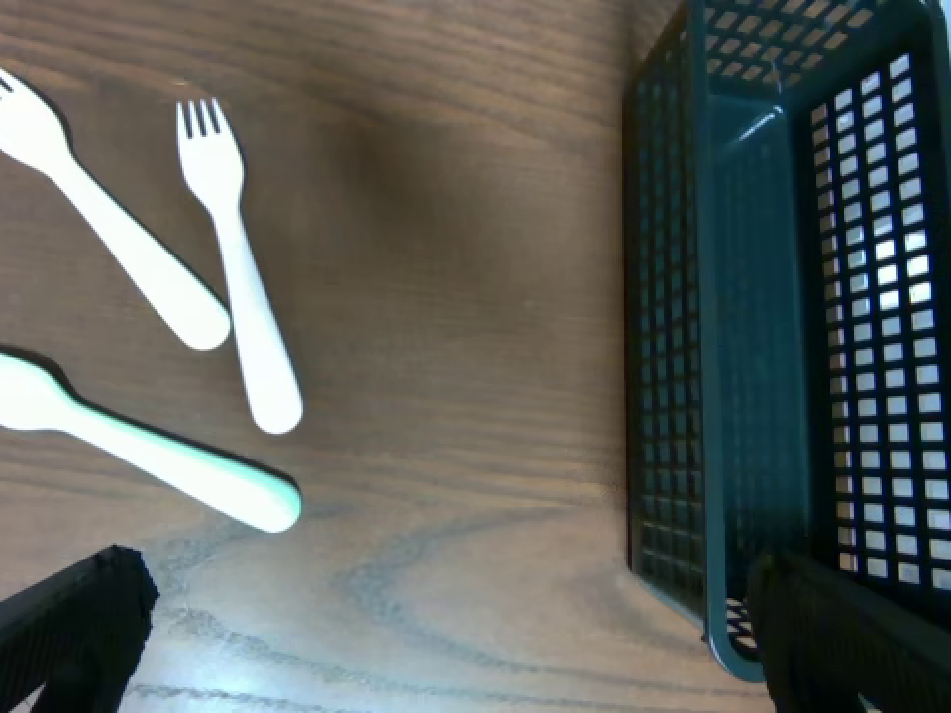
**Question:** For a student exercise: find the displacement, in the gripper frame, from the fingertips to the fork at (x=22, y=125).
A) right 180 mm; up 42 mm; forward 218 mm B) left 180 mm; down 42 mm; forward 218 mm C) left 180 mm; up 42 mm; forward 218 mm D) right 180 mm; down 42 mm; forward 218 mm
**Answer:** C

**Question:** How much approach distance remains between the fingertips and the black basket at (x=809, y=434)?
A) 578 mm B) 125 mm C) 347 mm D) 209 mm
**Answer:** D

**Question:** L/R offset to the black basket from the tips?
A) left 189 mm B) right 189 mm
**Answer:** B

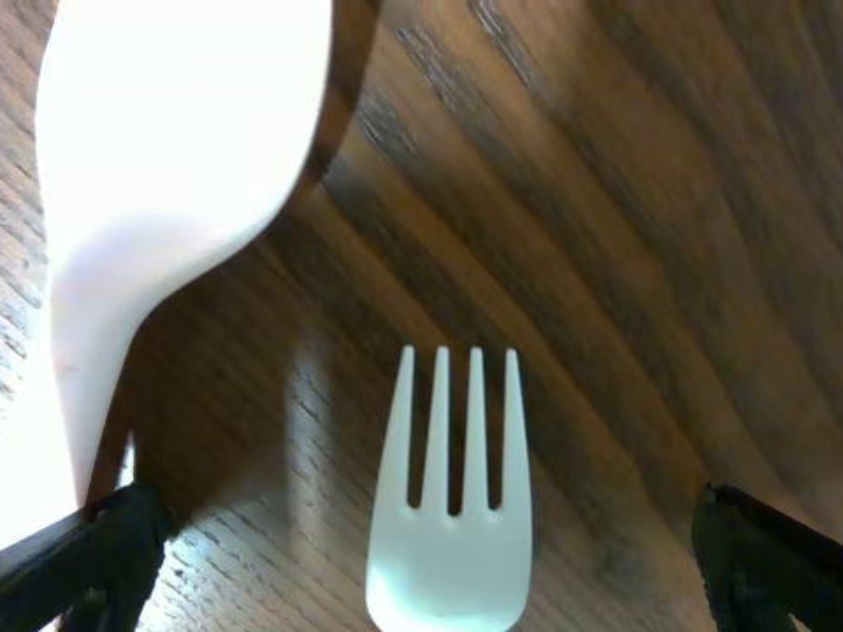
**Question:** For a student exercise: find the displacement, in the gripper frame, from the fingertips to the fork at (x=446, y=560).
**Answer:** right 5 mm; down 2 mm; back 6 mm

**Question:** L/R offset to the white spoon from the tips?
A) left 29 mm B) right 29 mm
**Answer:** A

